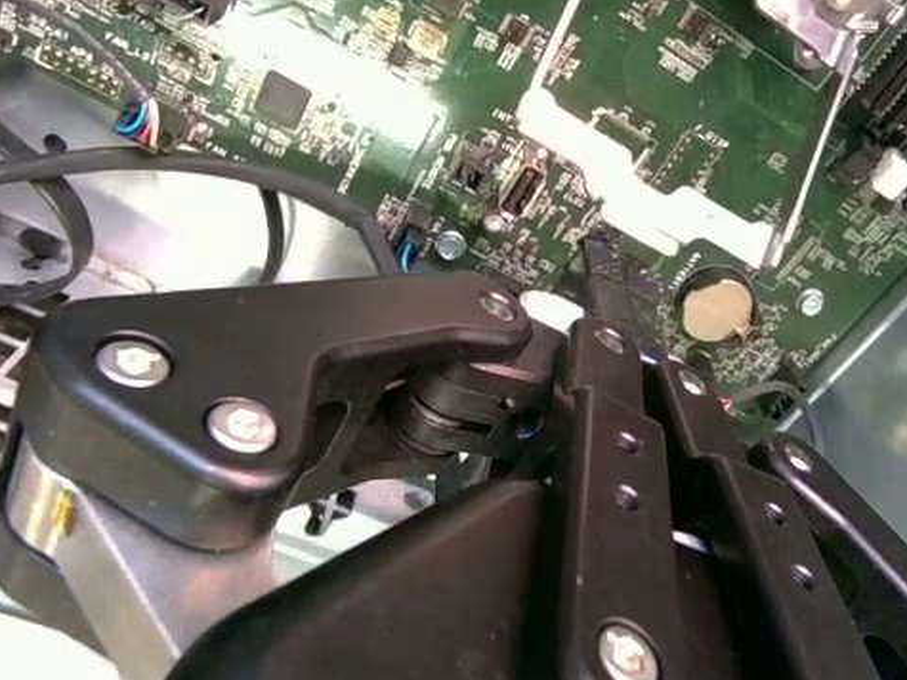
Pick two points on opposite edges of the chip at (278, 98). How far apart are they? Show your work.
Physical size ≈ 1.1 cm
Edge pixels: (261, 90), (303, 111)
Size in the image = √((303 - 261)² + (111 - 90)²) = 47 px
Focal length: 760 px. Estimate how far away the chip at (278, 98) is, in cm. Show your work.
Distance from the camera = focal length × physical size / size in the image = 760 × 1.1 / 47 = 17.8 cm
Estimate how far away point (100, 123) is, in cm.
19.2
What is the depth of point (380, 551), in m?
0.071
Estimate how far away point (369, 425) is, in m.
0.109
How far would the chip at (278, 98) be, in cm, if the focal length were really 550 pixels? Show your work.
Distance from the camera = focal length × physical size / size in the image = 550 × 1.1 / 47 = 12.9 cm
